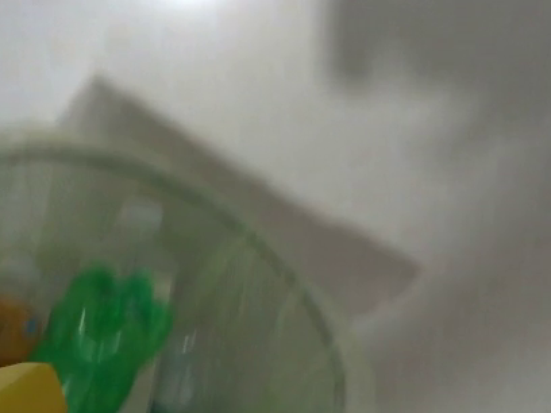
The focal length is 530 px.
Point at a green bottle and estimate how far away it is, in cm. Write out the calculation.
Pixel: (101, 340)
Opposite edges: (50, 316), (138, 373)
Size in pixels = sqrt((138 - 50)^2 + (373 - 316)^2) = 105 px
Real size ≈ 5.6 cm
Depth = focal length * real size / size in pixels = 530 * 5.6 / 105 = 28.3 cm
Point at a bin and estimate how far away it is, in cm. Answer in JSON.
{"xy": [297, 354], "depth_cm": 38.7}
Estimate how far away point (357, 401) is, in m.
0.334
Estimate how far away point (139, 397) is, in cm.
36.8
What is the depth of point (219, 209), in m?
0.430
